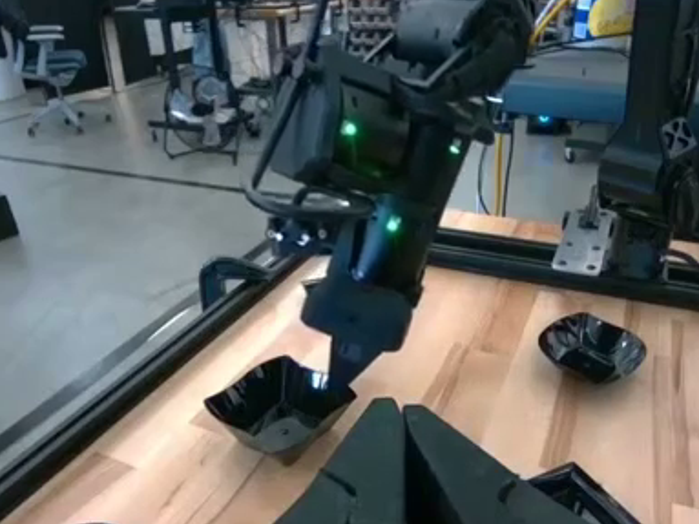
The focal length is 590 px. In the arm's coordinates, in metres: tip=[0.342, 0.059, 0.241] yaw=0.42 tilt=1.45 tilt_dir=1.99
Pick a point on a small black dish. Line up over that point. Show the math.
Small black dish: at (597, 349)
Spot straight below the gripper: below the image
Error right in the image: about 0.199 m
Error up in the image: about 0.350 m
Image right, in the arm's axes = (cos(yaw), sin(yaw)) = (cos(0.42), sin(0.42)) = (0.913, 0.408)
Image up, in the arm's axes = (-sin(yaw), cos(yaw)) = (-0.408, 0.913)
Move = error right * image right + error up * image up = 0.199 * (0.913, 0.408) + 0.350 * (-0.408, 0.913) = (0.039, 0.401) m
Goal = tip + move = (0.342, 0.059) + (0.039, 0.401) = (0.381, 0.460) m
Distance to move = sqrt(0.039^2 + 0.401^2) = 0.403 m
Lined up before the move (within 0.02 m)? 0.403 >= 0.02, so no
